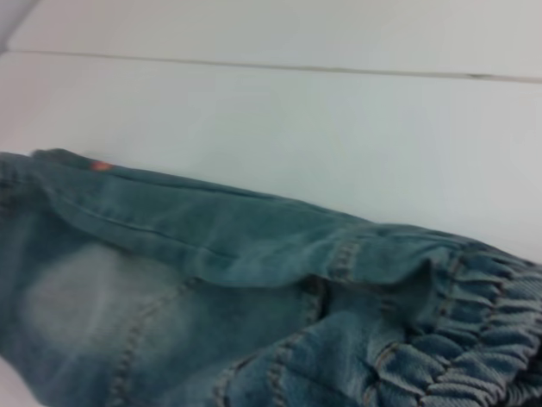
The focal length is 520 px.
The actual distance between the shorts seen at (211,255) and the spot at (82,265) is close to 12 cm.
The estimated depth of the shorts seen at (211,255) from the camera is 37 cm.
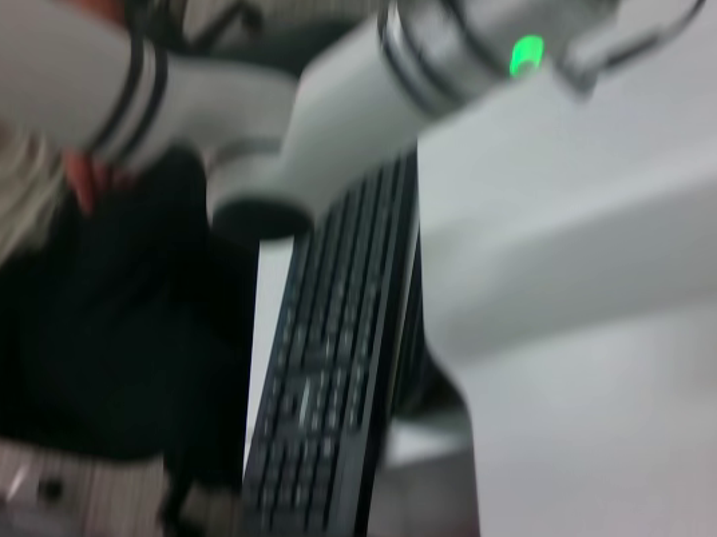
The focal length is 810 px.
The actual distance between the black keyboard seen at (321,361) and the spot at (614,382) is close to 18 cm.
The estimated depth of the black keyboard seen at (321,361) from the camera is 46 cm.
